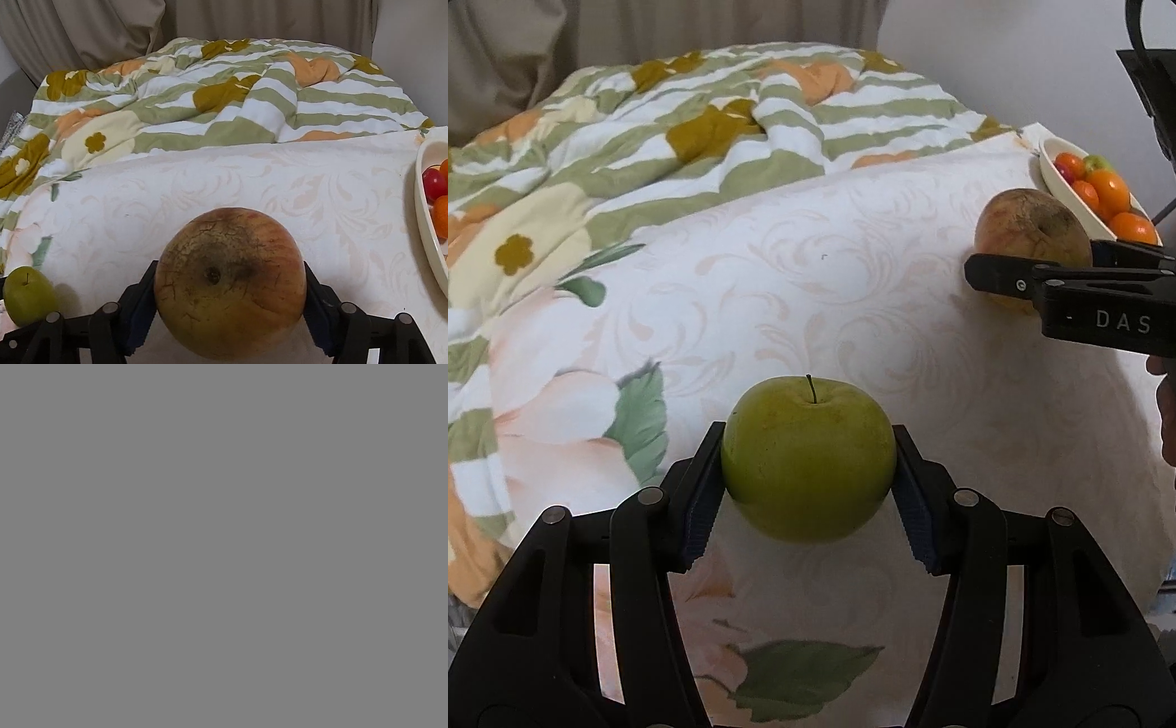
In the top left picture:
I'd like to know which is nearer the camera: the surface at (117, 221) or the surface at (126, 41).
surface at (117, 221)
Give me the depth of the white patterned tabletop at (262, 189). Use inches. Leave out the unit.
6.7
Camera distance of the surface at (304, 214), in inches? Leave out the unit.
6.0
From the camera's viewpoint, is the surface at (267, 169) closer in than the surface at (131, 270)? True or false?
false
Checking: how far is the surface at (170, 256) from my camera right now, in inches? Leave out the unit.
3.5
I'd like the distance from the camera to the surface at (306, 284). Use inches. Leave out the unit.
3.0
